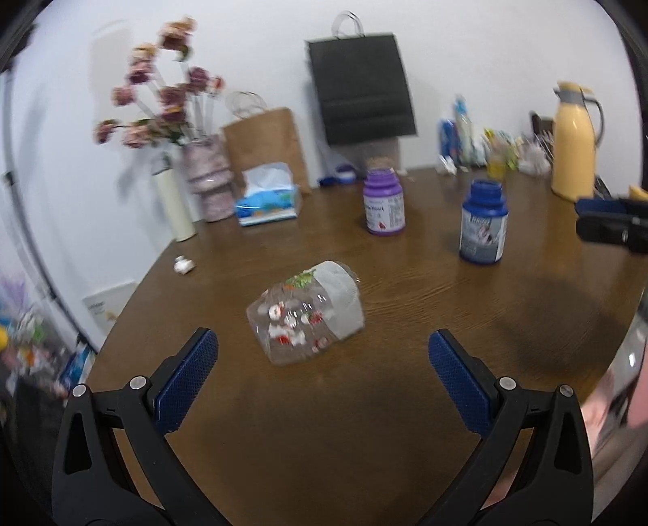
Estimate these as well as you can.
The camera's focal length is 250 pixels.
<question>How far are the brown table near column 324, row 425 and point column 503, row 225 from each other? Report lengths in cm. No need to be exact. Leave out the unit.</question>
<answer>28</answer>
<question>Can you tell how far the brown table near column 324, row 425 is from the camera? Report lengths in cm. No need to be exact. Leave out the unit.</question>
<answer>15</answer>
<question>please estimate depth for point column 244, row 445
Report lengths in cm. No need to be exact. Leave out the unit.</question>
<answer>14</answer>
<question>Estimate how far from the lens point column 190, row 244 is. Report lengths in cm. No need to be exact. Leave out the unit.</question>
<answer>53</answer>
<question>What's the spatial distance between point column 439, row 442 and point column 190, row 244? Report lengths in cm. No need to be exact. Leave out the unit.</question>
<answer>59</answer>
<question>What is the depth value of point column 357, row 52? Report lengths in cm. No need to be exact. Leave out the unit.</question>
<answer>48</answer>
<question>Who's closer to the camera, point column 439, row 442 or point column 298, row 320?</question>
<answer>point column 439, row 442</answer>
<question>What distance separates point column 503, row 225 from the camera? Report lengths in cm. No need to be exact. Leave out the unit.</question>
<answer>24</answer>
